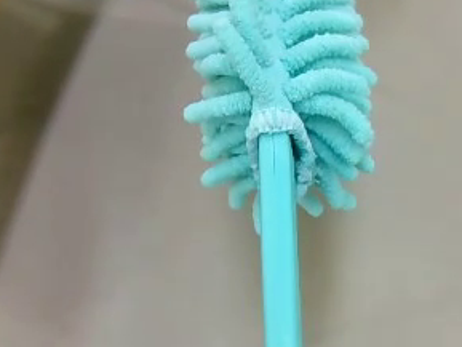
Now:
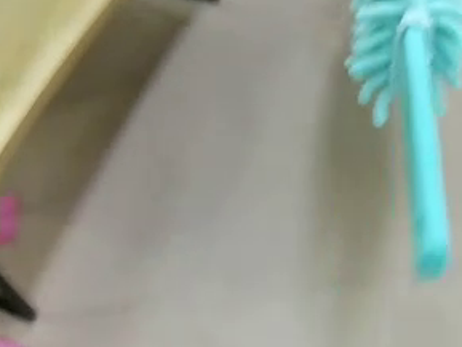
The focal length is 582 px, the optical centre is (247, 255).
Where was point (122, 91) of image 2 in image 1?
[21, 131]
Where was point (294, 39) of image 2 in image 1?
hidden
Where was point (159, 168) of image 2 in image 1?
[67, 226]
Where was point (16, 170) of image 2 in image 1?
out of view
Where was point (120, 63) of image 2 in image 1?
[17, 92]
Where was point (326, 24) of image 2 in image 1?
out of view
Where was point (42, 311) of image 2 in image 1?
out of view
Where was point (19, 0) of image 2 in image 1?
out of view
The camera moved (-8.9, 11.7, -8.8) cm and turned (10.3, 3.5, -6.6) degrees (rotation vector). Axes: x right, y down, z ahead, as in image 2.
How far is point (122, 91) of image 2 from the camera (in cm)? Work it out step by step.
Match in image 1: (21, 131)
Lens distortion: too large to triangulate
Depth by eye ≈ 55.5 cm
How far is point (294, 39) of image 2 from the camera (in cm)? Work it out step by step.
Match in image 1: hidden, so can't triangulate
Depth by eye ≈ 59.0 cm
